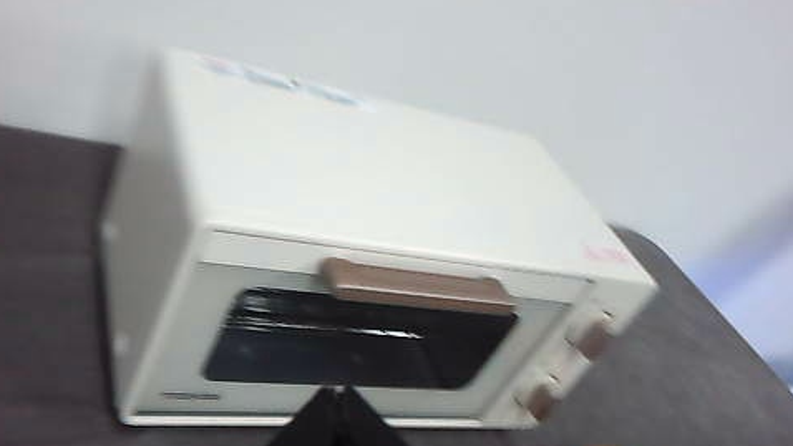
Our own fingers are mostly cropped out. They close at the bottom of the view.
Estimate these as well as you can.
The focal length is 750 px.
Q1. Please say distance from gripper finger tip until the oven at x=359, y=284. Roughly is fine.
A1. 0.31 metres

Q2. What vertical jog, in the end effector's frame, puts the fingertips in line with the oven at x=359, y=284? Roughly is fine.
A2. 0.09 metres down

